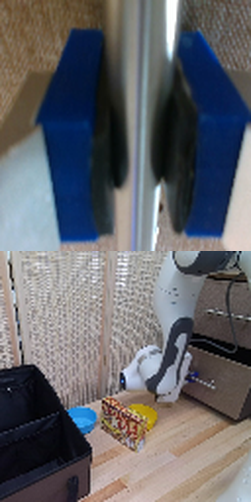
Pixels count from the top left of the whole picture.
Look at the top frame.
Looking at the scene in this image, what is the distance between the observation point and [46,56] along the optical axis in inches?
7.68

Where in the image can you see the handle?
(143, 118)

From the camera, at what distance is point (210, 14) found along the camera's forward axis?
0.167m

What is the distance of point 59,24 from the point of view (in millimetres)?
180

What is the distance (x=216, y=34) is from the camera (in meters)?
0.174

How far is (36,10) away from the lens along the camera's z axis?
177 millimetres

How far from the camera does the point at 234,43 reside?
0.176 m

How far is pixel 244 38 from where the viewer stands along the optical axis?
0.173 m
